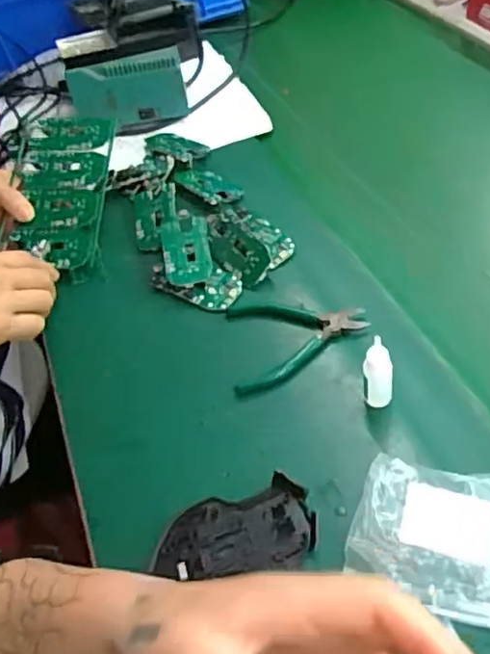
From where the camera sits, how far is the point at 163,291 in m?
0.594

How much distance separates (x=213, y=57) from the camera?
89.7 centimetres

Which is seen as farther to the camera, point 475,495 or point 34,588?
point 475,495

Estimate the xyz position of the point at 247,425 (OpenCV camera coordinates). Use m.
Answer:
(0.004, 0.075, 0.490)

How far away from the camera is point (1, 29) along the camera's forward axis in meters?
0.870

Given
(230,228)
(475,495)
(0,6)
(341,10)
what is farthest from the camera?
(341,10)

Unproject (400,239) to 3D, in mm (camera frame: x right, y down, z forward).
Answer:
(170, -96, 630)

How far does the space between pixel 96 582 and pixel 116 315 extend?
1.005ft

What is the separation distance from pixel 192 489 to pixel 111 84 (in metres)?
0.522

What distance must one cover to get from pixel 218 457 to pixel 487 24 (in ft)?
2.569

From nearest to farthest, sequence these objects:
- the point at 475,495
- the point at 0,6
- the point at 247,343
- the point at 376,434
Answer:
the point at 475,495
the point at 376,434
the point at 247,343
the point at 0,6

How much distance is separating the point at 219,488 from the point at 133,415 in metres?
0.101

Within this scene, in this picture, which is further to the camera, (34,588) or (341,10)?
(341,10)

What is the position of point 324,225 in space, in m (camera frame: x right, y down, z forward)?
(0.092, -0.116, 0.666)

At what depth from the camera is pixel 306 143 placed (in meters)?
0.752

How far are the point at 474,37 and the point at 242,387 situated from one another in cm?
72.6

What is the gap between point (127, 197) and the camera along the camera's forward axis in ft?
2.291

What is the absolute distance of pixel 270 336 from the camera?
540 millimetres

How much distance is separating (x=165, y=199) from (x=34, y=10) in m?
0.438

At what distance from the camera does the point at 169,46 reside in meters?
0.729

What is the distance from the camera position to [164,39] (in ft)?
2.416

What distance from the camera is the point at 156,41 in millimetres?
736
